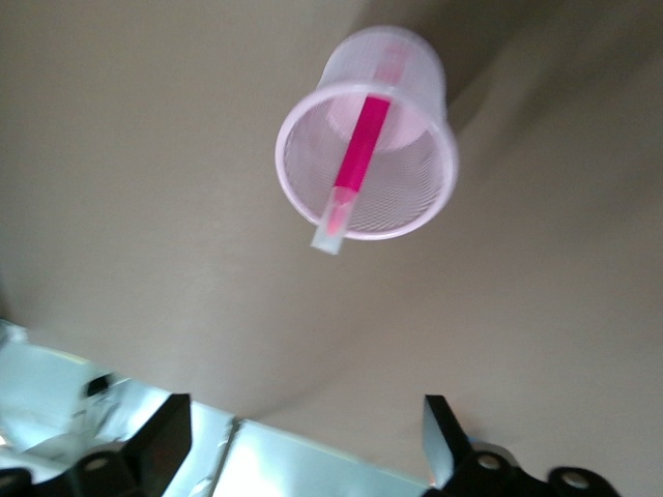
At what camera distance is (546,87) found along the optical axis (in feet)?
0.79

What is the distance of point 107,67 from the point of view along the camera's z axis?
0.913 feet

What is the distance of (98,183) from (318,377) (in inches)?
13.87

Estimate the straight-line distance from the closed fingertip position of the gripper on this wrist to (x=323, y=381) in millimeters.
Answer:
402

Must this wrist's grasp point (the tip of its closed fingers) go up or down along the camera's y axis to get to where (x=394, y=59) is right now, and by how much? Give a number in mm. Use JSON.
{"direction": "up", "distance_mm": 158}

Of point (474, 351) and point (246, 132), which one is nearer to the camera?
point (246, 132)

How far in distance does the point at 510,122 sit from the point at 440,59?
0.205 ft

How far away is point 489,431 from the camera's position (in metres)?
0.58

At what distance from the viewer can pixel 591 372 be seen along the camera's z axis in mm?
436

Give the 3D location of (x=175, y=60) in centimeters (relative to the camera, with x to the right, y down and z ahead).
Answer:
(-10.6, -12.9, 26.6)

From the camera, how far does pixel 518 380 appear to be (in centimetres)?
47.0

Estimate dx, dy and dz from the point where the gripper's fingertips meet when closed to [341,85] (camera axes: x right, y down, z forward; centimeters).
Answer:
(1.3, -13.6, 1.2)

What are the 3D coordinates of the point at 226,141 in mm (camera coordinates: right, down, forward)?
(-82, -85, 304)

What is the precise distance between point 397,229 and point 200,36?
174mm

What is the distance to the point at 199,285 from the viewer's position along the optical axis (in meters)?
0.44

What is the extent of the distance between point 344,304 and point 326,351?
99 mm

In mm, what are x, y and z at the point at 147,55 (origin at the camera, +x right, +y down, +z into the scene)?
(-126, -133, 267)

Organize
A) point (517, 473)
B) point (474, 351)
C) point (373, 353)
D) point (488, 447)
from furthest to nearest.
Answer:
1. point (488, 447)
2. point (373, 353)
3. point (474, 351)
4. point (517, 473)

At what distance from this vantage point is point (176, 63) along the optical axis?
268 millimetres

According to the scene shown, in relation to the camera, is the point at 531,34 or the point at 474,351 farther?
the point at 474,351

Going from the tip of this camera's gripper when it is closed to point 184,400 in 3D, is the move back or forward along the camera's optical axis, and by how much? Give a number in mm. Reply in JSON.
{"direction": "back", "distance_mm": 19}

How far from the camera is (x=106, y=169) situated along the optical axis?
0.34 meters

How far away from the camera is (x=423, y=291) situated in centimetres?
38.7

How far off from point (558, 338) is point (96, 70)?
0.47 metres

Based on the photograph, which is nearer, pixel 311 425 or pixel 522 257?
pixel 522 257

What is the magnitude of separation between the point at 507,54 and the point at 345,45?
0.09 metres

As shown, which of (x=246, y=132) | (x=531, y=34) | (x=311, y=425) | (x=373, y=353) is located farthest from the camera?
(x=311, y=425)
